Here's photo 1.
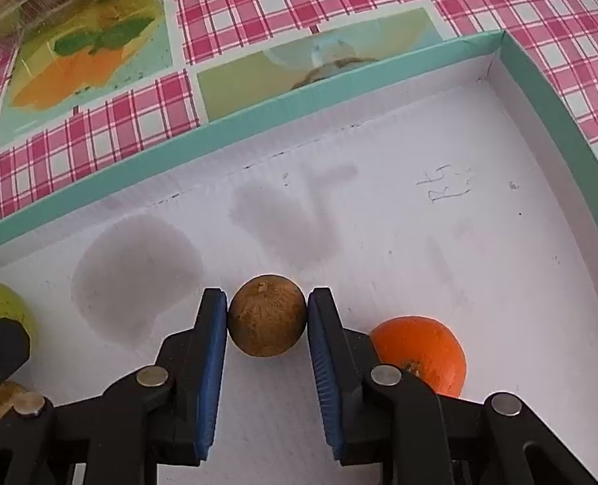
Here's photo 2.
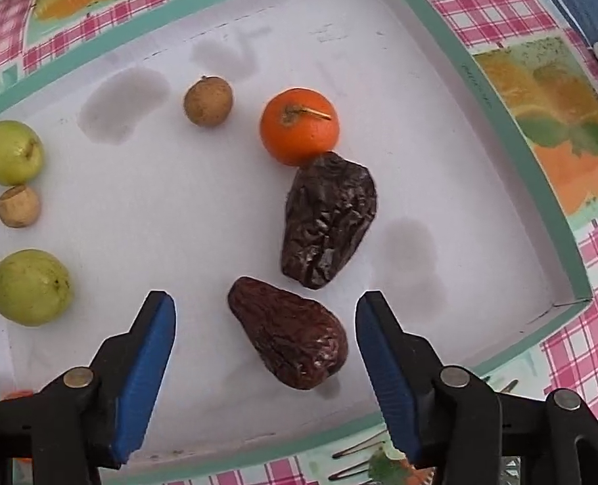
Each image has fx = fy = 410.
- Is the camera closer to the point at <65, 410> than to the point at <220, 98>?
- yep
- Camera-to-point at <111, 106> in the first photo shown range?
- 7 inches
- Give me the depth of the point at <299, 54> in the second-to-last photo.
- 6 inches
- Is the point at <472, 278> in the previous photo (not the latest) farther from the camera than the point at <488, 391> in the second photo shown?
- yep
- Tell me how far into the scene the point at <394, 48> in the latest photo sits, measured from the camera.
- 8 inches
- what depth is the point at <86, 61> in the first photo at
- 7 inches
